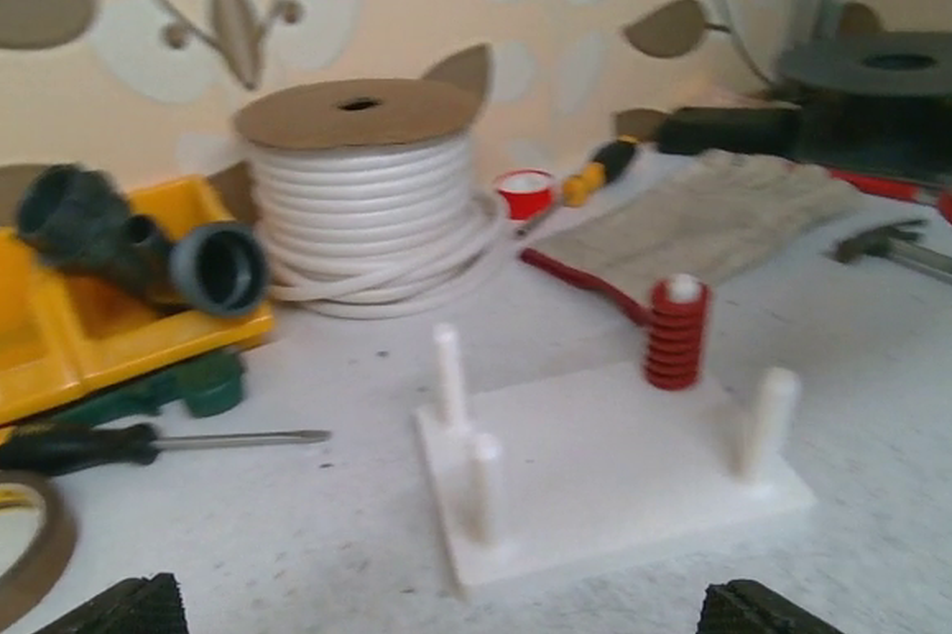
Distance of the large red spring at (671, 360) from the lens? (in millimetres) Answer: It's 328 millimetres away.
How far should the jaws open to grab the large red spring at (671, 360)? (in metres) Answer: I'd put it at 0.025 metres.
